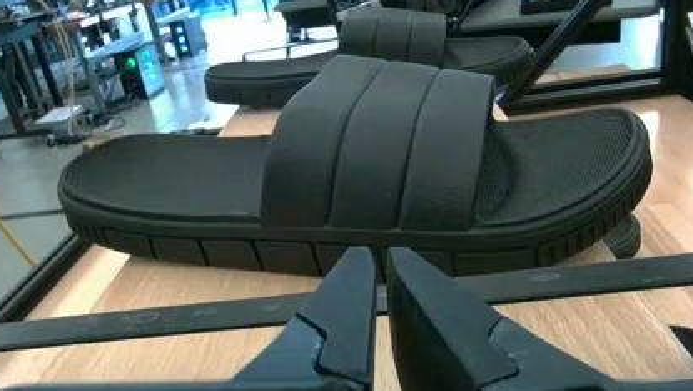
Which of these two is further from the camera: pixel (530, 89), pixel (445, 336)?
pixel (530, 89)
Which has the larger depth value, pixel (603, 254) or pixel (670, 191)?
pixel (670, 191)
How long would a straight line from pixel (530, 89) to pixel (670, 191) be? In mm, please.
314
